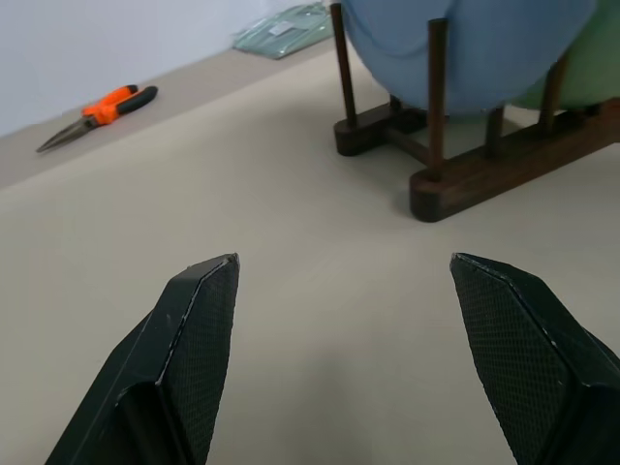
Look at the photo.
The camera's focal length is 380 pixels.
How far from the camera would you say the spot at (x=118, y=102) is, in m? Approximately 0.464 m.
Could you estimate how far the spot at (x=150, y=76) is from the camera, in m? Maybe 0.562 m.
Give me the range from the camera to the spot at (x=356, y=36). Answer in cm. The depth is 22.5 cm.
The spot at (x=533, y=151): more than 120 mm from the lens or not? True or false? true
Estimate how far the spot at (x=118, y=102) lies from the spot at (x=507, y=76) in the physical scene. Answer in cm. Roughly 45.0 cm.
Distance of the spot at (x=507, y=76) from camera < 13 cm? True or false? false
